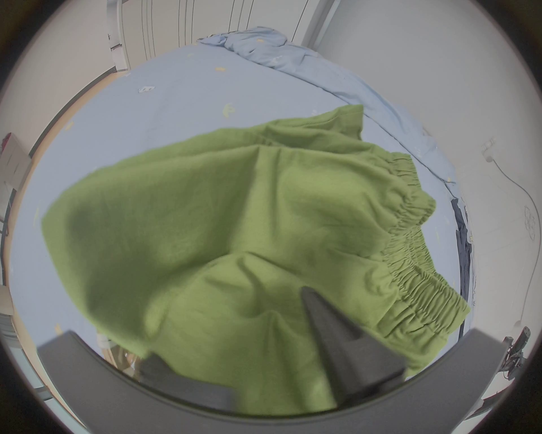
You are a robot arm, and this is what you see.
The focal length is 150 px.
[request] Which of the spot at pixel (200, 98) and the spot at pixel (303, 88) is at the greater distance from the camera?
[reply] The spot at pixel (303, 88), I'd say.
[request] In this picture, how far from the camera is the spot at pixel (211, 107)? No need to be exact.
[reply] 20 centimeters, roughly.
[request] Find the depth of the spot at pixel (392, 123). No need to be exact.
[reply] It's 37 centimeters away.
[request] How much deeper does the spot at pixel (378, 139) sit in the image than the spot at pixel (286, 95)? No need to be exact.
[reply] Something like 5 centimeters.
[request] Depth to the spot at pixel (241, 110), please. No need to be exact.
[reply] Close to 21 centimeters.
